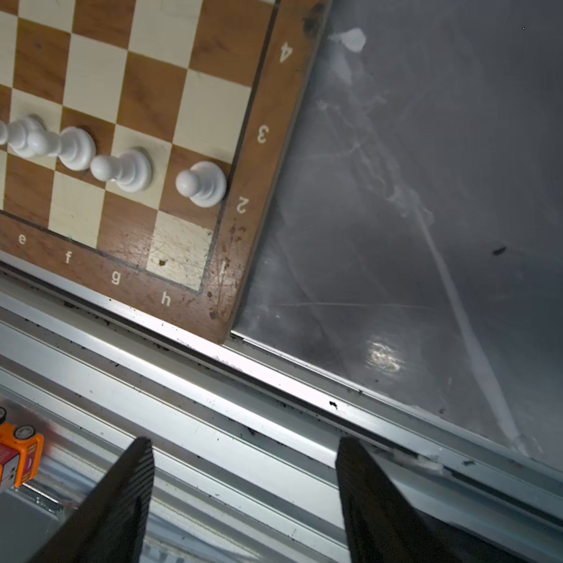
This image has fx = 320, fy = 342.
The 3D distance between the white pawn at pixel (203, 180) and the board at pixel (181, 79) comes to 3.9 centimeters.
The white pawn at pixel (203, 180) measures 1.8 centimeters across.
